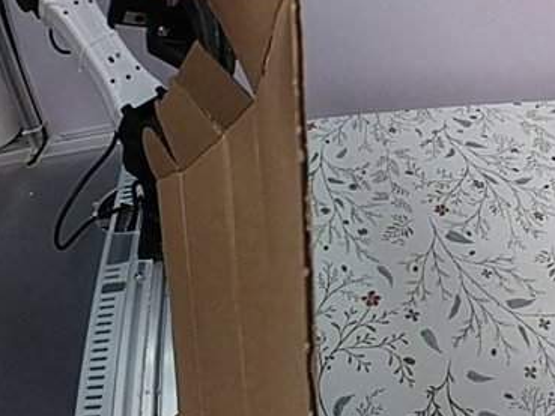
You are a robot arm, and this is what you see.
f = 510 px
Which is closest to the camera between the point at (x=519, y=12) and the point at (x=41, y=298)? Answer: the point at (x=41, y=298)
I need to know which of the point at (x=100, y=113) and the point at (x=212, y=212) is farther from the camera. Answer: the point at (x=100, y=113)
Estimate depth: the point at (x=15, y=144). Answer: ~806mm
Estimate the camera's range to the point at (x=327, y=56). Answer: ~769mm
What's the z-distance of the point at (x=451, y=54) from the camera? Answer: ~778mm
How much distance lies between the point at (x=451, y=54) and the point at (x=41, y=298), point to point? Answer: ~700mm
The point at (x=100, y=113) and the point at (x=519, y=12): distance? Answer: ~708mm
